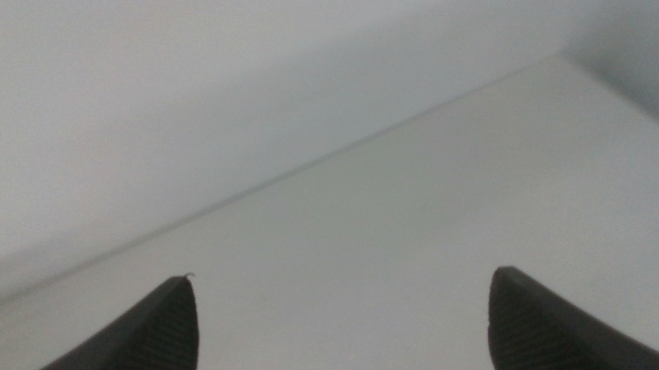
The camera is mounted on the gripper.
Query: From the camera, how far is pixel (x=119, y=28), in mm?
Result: 391
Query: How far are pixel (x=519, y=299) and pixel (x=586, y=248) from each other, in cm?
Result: 52.6
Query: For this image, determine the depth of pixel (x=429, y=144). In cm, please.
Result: 67.2
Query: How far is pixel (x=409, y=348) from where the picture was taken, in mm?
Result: 490
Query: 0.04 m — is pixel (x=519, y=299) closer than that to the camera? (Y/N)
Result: N.
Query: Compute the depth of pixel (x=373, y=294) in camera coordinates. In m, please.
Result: 0.529
